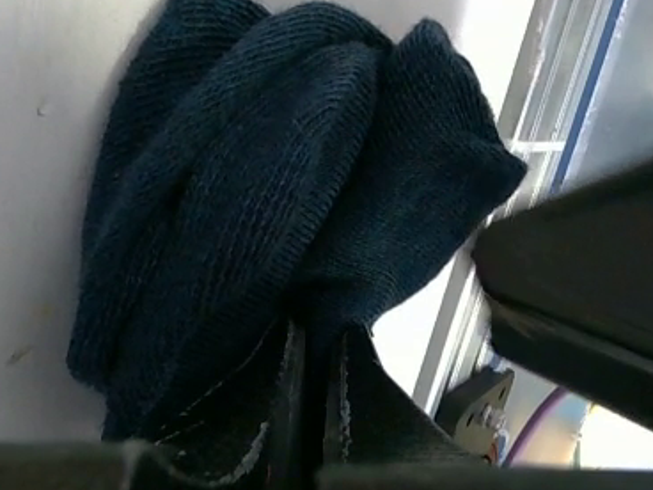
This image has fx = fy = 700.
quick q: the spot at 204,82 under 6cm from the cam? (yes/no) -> no
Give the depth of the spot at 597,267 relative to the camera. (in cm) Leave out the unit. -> 11
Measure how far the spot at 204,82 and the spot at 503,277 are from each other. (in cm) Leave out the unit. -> 6
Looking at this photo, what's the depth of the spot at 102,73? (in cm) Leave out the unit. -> 10
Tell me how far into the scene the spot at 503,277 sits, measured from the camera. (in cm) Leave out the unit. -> 11
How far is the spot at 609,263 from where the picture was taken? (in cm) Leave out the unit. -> 11
